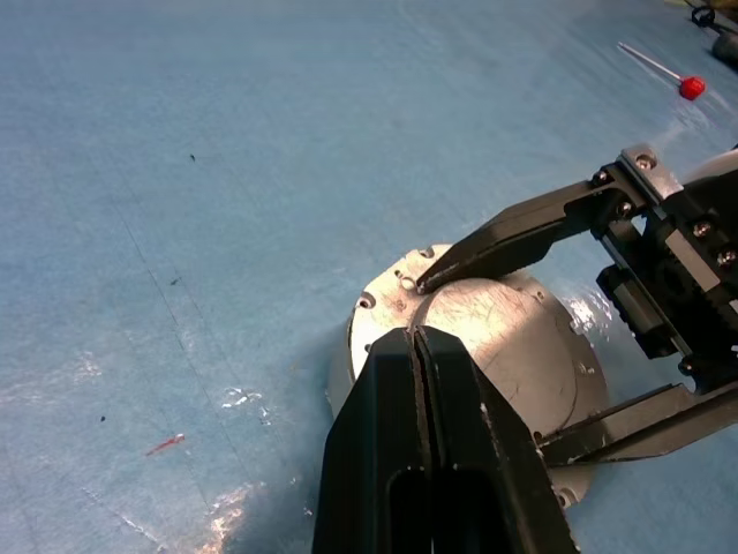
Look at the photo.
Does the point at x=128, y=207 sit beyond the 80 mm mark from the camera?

Yes.

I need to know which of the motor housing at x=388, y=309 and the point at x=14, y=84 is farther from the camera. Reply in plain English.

Between the motor housing at x=388, y=309 and the point at x=14, y=84, the object deeper in the scene is the point at x=14, y=84.

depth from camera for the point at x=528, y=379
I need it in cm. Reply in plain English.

In this image, the depth of the point at x=528, y=379 is roughly 14.2 cm.

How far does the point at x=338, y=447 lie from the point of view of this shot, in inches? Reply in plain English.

The distance between the lens and the point at x=338, y=447 is 2.7 in.

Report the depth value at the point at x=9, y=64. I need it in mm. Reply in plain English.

The point at x=9, y=64 lies at roughly 212 mm from the camera.

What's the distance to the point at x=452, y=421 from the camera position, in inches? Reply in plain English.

Relative to the camera, the point at x=452, y=421 sits at a depth of 2.6 in.

